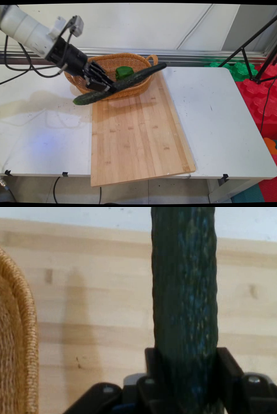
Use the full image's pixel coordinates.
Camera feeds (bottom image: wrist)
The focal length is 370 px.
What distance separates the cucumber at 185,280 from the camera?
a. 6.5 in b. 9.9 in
a. 6.5 in

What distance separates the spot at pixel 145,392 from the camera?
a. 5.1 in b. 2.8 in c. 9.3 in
a. 5.1 in

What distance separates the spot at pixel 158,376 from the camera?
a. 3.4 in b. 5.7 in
b. 5.7 in

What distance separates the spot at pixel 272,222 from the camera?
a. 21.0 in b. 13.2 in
a. 21.0 in

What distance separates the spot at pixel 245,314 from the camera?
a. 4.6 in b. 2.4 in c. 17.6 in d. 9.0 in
c. 17.6 in

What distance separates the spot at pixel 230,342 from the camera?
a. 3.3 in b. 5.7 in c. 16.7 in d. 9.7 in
c. 16.7 in

